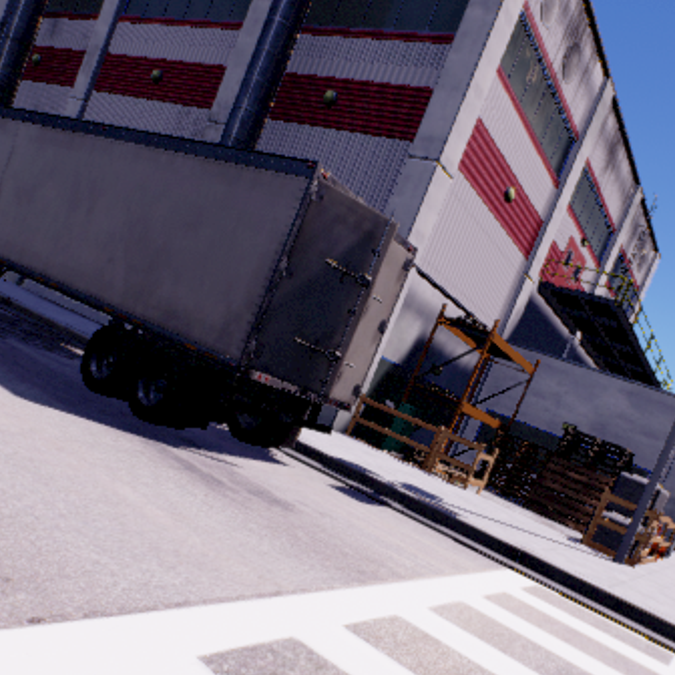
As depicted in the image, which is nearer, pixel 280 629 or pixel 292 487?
pixel 280 629

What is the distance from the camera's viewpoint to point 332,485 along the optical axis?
9988 mm

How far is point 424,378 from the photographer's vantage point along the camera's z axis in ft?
67.2

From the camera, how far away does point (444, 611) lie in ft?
17.9

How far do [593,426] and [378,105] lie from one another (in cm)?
1204

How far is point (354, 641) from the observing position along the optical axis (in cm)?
404

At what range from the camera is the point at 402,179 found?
1770 cm

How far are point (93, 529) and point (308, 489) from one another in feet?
15.5

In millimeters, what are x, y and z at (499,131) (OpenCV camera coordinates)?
(4782, -5812, 19626)

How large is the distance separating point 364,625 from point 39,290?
2462 cm

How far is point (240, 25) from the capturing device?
23277 millimetres

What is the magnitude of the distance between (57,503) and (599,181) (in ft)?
87.9

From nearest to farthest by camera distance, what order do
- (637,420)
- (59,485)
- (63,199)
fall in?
(59,485)
(63,199)
(637,420)

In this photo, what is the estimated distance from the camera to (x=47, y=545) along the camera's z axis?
387 cm

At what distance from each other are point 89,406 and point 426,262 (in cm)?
1178

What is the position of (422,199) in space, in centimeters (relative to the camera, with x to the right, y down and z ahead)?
(226, -340, 1723)

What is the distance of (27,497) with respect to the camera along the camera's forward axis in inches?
180

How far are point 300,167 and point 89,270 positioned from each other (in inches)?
167

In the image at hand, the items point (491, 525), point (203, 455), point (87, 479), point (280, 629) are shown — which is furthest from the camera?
point (491, 525)

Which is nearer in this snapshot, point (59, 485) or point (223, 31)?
point (59, 485)

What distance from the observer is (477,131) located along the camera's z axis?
61.3 feet

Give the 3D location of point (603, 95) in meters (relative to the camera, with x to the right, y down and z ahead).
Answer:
(9.64, -8.48, 24.16)

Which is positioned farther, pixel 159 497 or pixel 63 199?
pixel 63 199
